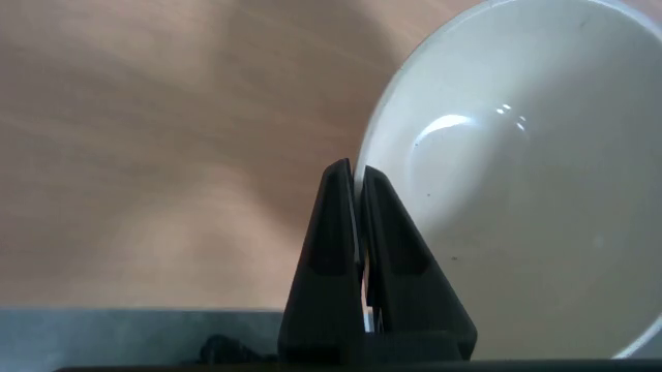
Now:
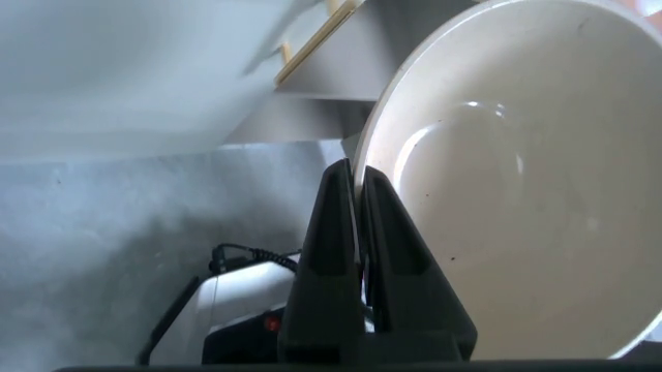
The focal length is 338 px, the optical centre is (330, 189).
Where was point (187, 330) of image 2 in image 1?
out of view
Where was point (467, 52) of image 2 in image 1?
moved
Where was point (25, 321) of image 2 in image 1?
out of view
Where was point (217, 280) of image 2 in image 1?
out of view
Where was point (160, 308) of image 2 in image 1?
out of view
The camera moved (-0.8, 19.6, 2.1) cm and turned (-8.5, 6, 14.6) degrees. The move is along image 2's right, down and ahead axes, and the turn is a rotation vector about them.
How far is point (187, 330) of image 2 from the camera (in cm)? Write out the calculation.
In image 1: out of view, so can't triangulate
Estimated depth ≈ 53.2 cm
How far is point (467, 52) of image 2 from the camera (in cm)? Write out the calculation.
In image 1: it moved, so can't triangulate
Estimated depth ≈ 13.1 cm
